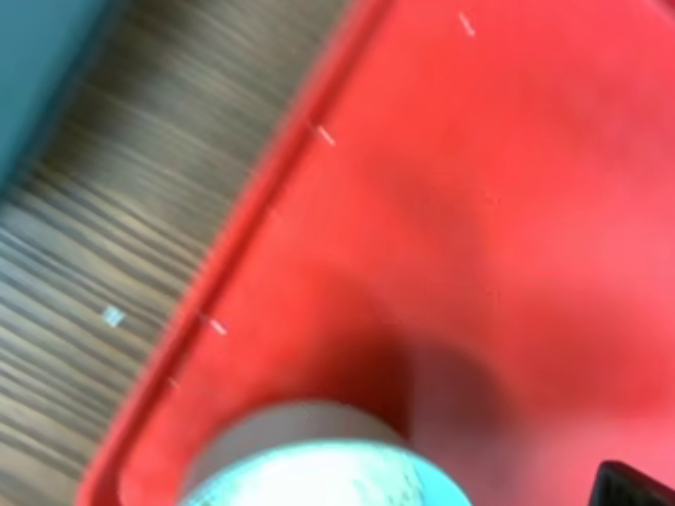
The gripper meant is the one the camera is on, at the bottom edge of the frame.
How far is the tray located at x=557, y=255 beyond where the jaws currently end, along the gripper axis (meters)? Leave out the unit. 0.144
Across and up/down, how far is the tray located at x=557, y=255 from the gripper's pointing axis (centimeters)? 10.1 right / 2.5 down
